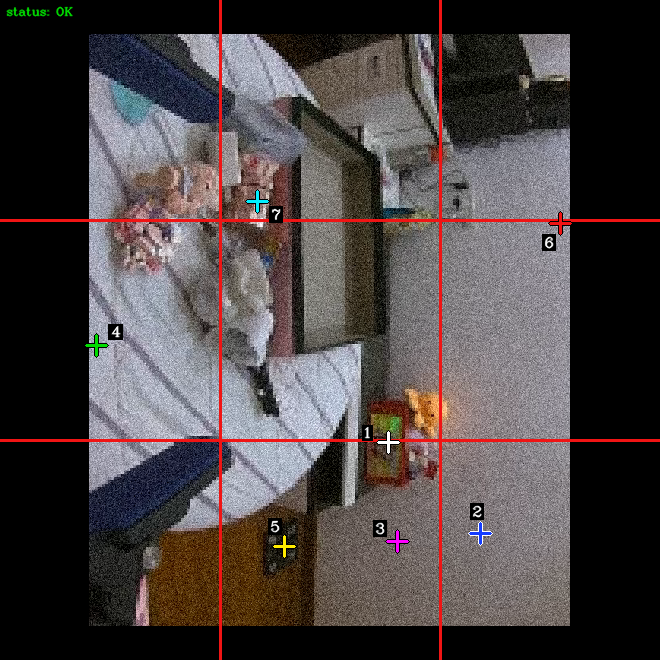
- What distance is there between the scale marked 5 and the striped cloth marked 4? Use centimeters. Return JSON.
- {"result_cm": 167.9}
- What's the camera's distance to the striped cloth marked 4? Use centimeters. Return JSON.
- {"result_cm": 22.6}
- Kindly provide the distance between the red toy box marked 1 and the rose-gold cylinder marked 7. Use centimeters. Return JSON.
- {"result_cm": 122.0}
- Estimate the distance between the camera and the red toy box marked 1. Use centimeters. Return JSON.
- {"result_cm": 138.0}
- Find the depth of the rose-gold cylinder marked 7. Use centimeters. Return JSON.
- {"result_cm": 32.9}
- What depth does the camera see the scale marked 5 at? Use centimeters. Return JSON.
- {"result_cm": 156.1}
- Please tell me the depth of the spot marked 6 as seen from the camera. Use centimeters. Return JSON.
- {"result_cm": 130.6}
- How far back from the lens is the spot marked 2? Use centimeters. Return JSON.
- {"result_cm": 136.2}
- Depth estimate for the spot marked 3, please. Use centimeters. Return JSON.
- {"result_cm": 152.3}
